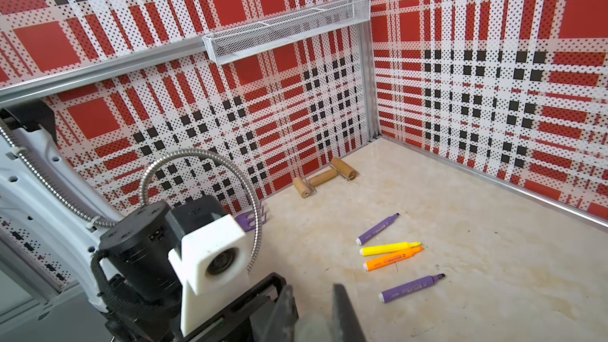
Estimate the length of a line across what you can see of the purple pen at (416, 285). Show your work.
True span: about 12.3 cm
Opposite edges: (379, 298), (445, 276)
Apparent span = sqrt((445 - 379)^2 + (298 - 276)^2) = 70 px
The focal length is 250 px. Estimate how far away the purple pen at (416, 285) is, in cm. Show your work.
Distance from the camera = focal length * true span / apparent span = 250 * 12.3 / 70 = 43.9 cm
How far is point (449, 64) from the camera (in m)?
0.642
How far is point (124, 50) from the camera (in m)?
0.533
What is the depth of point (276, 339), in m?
0.065
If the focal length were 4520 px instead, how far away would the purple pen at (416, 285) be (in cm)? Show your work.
Distance from the camera = focal length * true span / apparent span = 4520 * 12.3 / 70 = 794.2 cm
